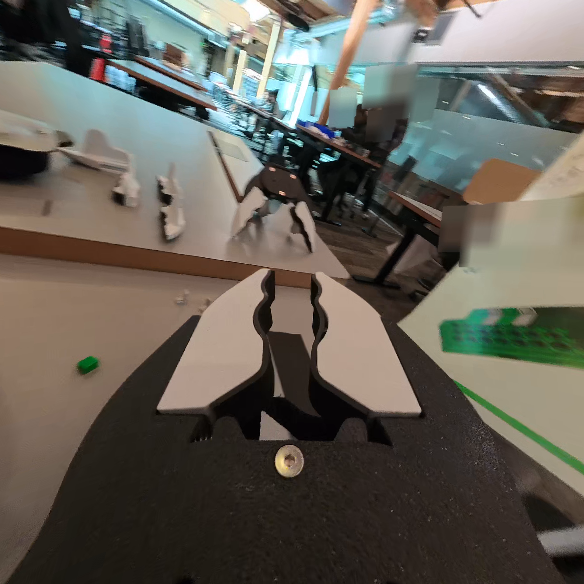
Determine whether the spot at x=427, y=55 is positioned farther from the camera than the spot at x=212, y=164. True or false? True
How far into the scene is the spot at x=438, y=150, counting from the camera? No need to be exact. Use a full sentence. The spot at x=438, y=150 has a depth from the camera of 396 cm.
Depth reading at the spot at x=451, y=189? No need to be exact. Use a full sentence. The distance from the camera to the spot at x=451, y=189 is 376 cm.
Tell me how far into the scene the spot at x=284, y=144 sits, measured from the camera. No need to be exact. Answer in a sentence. The distance between the camera and the spot at x=284, y=144 comes out to 443 cm.
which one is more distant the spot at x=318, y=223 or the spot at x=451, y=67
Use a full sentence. Of the pair the spot at x=318, y=223 and the spot at x=451, y=67, the one farther out is the spot at x=451, y=67.
